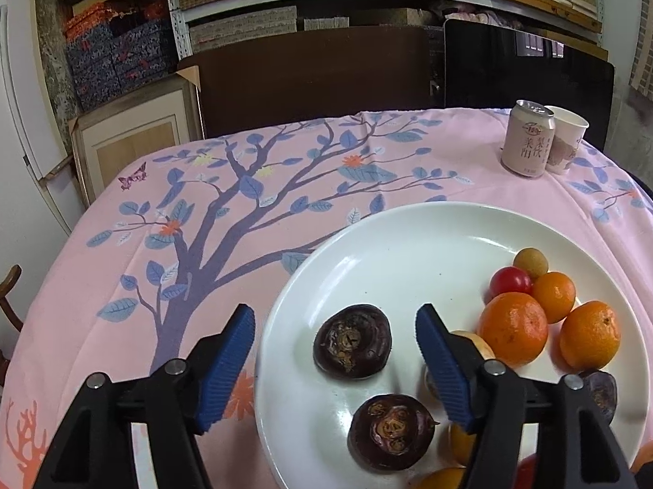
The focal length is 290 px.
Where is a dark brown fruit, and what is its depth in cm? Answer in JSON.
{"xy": [352, 342], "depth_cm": 15.2}
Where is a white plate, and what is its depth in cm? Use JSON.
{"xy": [415, 237], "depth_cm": 22.1}
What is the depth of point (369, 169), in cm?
33.5
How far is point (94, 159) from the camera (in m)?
0.868
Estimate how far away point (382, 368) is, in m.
0.151
